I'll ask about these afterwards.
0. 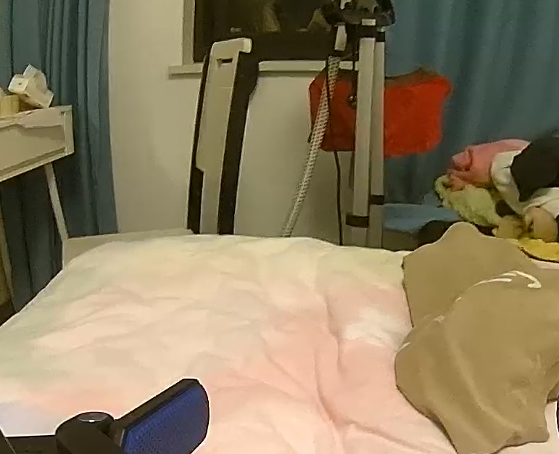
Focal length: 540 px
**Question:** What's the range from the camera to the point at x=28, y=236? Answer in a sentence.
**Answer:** In camera coordinates, the point at x=28, y=236 has a depth of 1831 millimeters.

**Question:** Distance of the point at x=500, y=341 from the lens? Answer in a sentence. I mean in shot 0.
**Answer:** Along the camera's viewing axis, the point at x=500, y=341 is 379 millimeters out.

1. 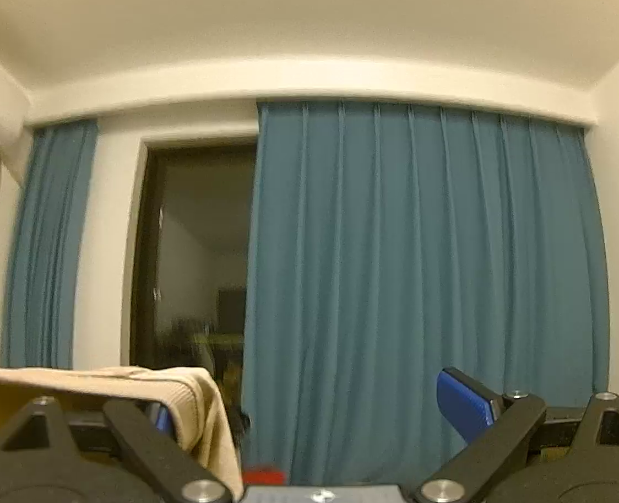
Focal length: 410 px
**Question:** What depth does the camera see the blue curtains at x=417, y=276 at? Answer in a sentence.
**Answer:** The distance from the camera to the blue curtains at x=417, y=276 is 1718 millimeters.

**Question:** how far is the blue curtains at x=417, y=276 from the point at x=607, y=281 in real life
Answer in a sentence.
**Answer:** The Euclidean distance from the point at x=607, y=281 to the blue curtains at x=417, y=276 measures 1007 millimeters.

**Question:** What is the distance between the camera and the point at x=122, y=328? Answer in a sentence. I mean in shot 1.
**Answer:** Looking through the camera, the point at x=122, y=328 is about 1825 millimeters away.

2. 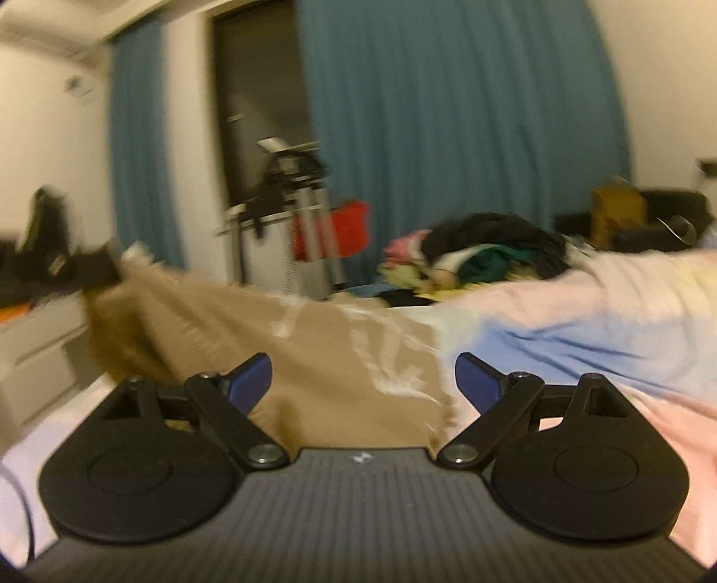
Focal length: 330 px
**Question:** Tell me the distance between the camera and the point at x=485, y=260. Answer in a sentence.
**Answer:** The camera is separated from the point at x=485, y=260 by 1131 millimeters.

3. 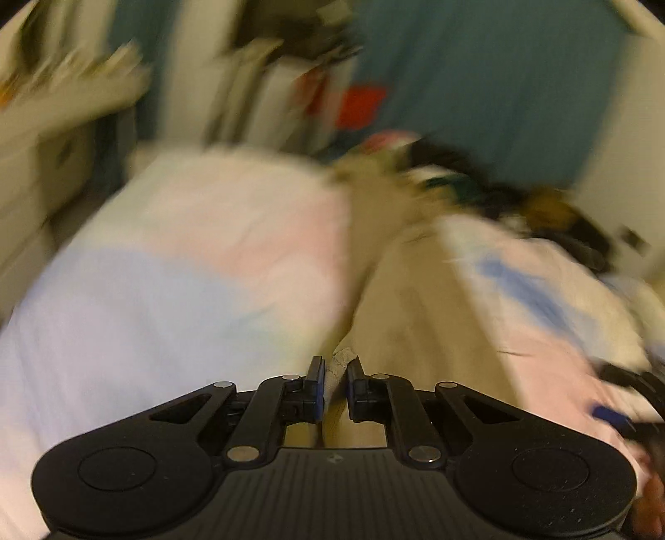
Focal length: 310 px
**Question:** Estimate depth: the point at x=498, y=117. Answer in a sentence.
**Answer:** The range from the camera to the point at x=498, y=117 is 1361 millimeters.

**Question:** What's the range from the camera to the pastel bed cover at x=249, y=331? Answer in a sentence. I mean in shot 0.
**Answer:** From the look of it, the pastel bed cover at x=249, y=331 is 511 millimeters from the camera.

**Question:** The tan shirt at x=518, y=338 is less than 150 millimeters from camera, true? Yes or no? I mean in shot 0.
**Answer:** no

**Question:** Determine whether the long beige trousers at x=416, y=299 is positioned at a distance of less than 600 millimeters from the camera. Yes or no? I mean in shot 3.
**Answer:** yes

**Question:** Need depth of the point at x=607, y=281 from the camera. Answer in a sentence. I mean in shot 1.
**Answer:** The point at x=607, y=281 appears at a camera distance of 1629 millimeters.

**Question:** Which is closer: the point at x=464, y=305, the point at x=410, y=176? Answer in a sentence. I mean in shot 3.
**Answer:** For the point at x=464, y=305 versus the point at x=410, y=176, closer to the camera is the point at x=464, y=305.

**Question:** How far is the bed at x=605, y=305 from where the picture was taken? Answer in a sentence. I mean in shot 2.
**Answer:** Seen from the camera, the bed at x=605, y=305 lies at a depth of 428 millimeters.

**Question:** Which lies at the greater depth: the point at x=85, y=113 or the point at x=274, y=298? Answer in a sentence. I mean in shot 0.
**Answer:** Of the point at x=85, y=113 and the point at x=274, y=298, the more remote from the camera is the point at x=85, y=113.

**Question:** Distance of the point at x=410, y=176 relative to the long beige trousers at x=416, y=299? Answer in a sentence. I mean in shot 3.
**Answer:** The long beige trousers at x=416, y=299 and the point at x=410, y=176 are 974 millimeters apart.

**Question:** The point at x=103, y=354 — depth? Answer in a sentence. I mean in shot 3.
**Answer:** The range from the camera to the point at x=103, y=354 is 221 millimeters.

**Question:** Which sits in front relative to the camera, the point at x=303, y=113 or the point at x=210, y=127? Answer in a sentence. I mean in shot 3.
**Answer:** Checking the point at x=303, y=113 against the point at x=210, y=127, the one with less depth is the point at x=303, y=113.

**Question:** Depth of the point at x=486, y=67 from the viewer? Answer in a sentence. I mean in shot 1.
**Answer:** The image puts the point at x=486, y=67 at a depth of 1760 millimeters.

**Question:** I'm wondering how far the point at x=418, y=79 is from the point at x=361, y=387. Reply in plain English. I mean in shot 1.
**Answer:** Straight-line distance, the point at x=361, y=387 to the point at x=418, y=79: 1433 millimeters.

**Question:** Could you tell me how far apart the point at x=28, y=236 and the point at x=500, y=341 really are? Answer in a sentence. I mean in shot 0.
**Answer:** The distance separating the point at x=28, y=236 and the point at x=500, y=341 is roughly 1816 millimeters.

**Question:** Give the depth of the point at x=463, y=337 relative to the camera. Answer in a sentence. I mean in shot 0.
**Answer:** Looking through the camera, the point at x=463, y=337 is about 392 millimeters away.

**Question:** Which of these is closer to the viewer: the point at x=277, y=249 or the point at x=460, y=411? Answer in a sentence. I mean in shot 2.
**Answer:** Looking at the point at x=277, y=249 and the point at x=460, y=411, what sits nearer the lens is the point at x=460, y=411.

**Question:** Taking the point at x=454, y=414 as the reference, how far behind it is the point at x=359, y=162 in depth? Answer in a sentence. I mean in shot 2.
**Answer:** Compared with the point at x=454, y=414, the point at x=359, y=162 is farther from the lens by 1200 millimeters.

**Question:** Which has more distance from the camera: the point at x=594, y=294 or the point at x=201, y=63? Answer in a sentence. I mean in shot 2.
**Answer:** Between the point at x=201, y=63 and the point at x=594, y=294, the more distant from the lens is the point at x=201, y=63.

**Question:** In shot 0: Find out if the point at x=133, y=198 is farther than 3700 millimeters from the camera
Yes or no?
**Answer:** no

